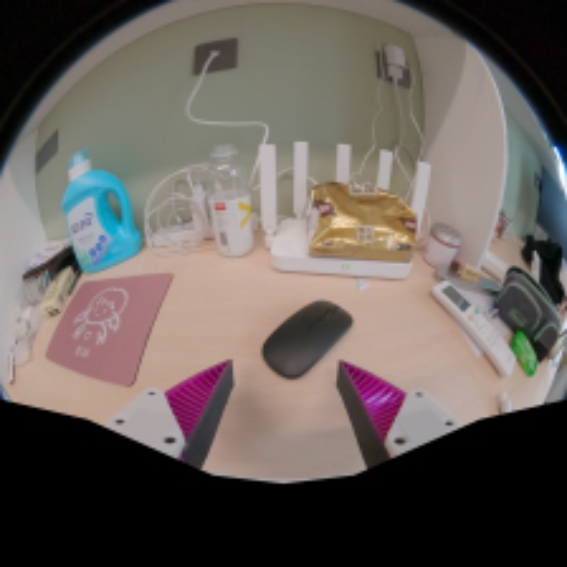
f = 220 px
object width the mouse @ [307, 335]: 2.1 in.
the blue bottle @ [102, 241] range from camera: 13.0 in.
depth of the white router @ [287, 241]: 13.6 in.
